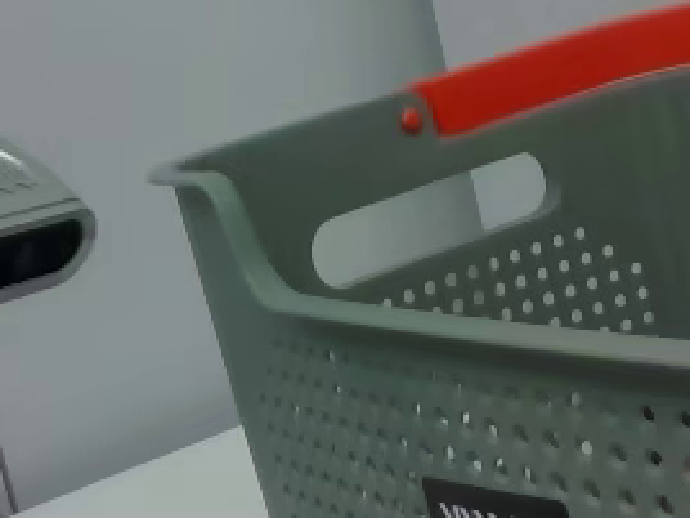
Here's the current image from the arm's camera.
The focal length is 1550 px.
<question>Measure the spot at pixel x=279, y=220 to the spot at pixel x=317, y=91, straight line. Report lengths in millimetres.</question>
<answer>419 mm</answer>
<question>What's the depth to the spot at pixel x=621, y=398 in millimetres?</question>
<answer>346 mm</answer>
<question>How far does the camera sit from the spot at pixel x=104, y=32 in millimetres?</question>
<answer>900 mm</answer>
<question>What distance separates the spot at pixel x=148, y=454 from the camera in millimetres?</question>
<answer>933 mm</answer>
<question>How far off is the spot at pixel x=279, y=220 from whoever took this picture in millimetres?</question>
<answer>561 mm</answer>
<question>From this vantage point, how far off is the spot at pixel x=384, y=356 in millimetres?</question>
<answer>419 mm</answer>
